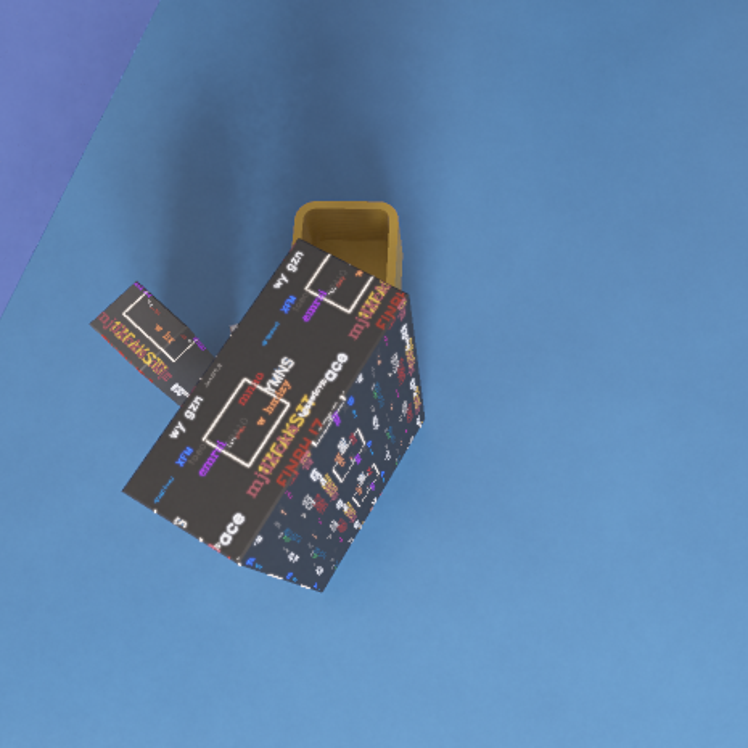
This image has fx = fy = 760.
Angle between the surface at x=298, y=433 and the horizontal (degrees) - 0 degrees
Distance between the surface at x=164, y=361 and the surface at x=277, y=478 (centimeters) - 13.3 cm
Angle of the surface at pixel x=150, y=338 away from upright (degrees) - 90 degrees
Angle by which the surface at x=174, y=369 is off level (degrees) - 90 degrees
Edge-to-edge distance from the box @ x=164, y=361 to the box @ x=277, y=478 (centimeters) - 5.5 cm
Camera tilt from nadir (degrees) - 20 degrees
